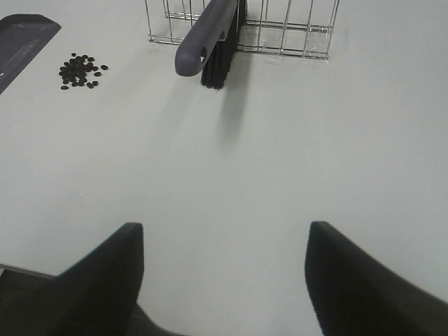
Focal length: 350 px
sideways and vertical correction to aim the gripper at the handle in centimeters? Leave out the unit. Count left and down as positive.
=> [+0.8, -6.5]
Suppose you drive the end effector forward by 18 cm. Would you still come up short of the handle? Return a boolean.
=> true
